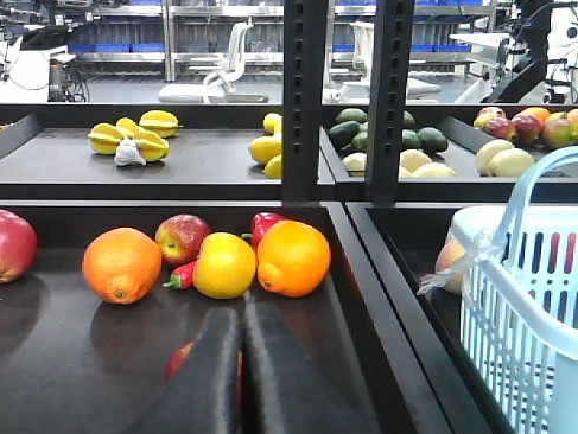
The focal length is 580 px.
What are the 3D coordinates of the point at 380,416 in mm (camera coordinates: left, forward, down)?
(-78, 524, 173)

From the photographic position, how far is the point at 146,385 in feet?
1.857

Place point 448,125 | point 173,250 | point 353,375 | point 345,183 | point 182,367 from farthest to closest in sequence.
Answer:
point 448,125, point 345,183, point 173,250, point 353,375, point 182,367

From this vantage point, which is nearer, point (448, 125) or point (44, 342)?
point (44, 342)

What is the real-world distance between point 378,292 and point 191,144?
0.952 meters

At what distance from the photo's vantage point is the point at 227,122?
164.0 centimetres

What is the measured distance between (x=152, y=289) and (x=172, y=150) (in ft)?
2.371

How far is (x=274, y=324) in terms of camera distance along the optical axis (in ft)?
0.363

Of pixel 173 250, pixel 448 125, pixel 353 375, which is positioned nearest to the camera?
pixel 353 375

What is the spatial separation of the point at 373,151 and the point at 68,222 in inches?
18.19

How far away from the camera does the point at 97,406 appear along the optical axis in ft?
1.755

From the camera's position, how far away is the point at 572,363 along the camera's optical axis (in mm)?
412

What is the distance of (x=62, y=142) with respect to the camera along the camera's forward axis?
4.799 feet

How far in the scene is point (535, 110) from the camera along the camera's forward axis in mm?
1587

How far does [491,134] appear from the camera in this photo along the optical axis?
1452 mm

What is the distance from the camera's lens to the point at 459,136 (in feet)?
5.009

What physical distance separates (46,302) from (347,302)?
1.199 ft

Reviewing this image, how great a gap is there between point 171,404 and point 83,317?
25.62 inches

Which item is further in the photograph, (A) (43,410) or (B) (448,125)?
(B) (448,125)

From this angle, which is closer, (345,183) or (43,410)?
(43,410)

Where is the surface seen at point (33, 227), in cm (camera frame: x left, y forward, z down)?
(37.8, 84.6, 1.5)

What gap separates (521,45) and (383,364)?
2442 millimetres

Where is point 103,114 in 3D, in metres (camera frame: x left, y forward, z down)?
(0.517, 1.598, -0.287)
